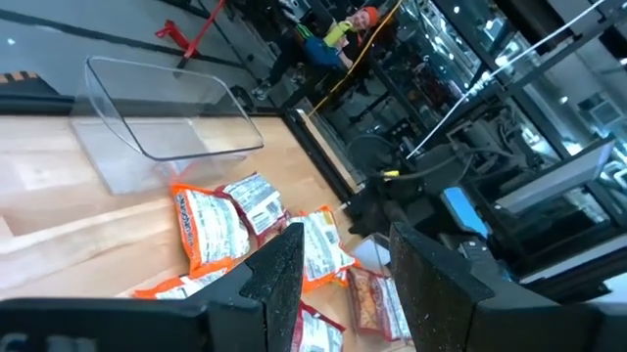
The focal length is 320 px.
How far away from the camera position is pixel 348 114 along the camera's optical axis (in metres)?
3.582

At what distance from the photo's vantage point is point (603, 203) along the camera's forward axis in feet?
9.112

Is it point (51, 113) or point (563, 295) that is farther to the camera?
point (563, 295)

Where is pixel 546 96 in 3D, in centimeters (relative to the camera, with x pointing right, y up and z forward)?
(230.1, 83.1, 314.5)

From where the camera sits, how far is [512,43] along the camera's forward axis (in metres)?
2.997

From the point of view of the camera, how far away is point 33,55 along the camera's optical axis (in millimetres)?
1370

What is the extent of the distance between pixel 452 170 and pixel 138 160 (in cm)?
42.6

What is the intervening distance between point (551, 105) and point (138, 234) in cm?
386.6

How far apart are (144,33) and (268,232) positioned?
6.887ft

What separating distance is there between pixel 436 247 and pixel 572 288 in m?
0.813

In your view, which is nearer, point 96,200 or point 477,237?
point 96,200

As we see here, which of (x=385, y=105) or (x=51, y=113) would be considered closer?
(x=51, y=113)

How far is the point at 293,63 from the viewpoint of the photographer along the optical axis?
257.2cm

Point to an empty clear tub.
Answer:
(161, 116)

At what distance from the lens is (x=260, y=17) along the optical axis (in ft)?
10.478

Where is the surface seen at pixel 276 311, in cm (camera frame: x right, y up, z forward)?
(-0.8, -2.8, 6.7)

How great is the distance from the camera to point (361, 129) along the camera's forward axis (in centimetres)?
359.3

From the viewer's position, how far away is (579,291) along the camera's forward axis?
669 mm
